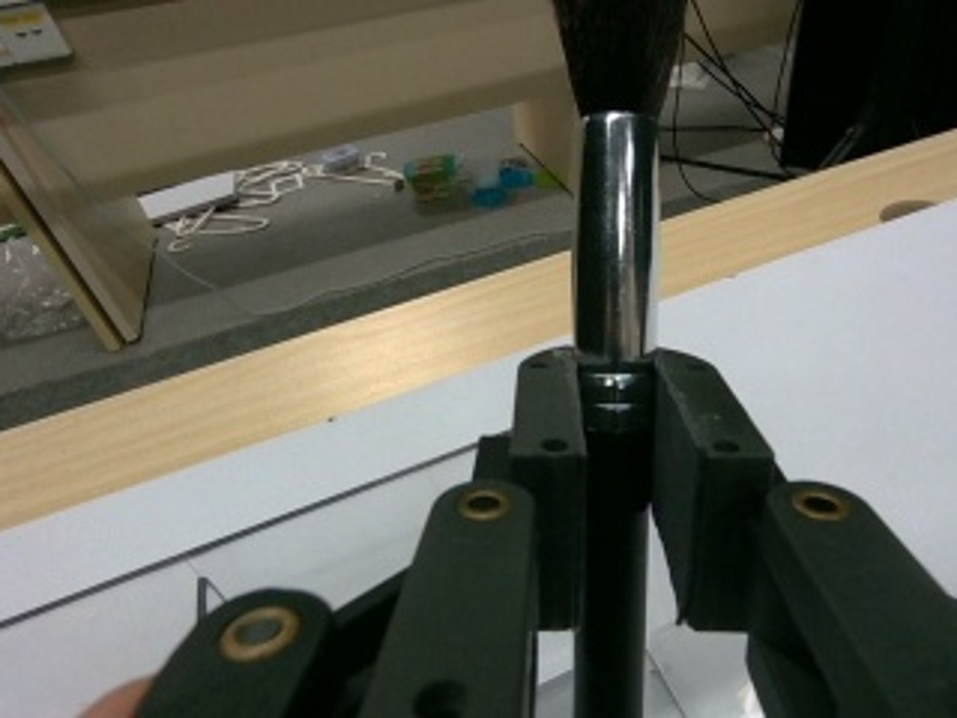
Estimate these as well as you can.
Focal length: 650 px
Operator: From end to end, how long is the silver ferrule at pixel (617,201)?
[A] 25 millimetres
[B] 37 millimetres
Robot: B
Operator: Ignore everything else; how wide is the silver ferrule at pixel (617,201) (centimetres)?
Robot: 1.1 centimetres
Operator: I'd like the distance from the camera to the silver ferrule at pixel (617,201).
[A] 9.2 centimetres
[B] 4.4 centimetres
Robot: A
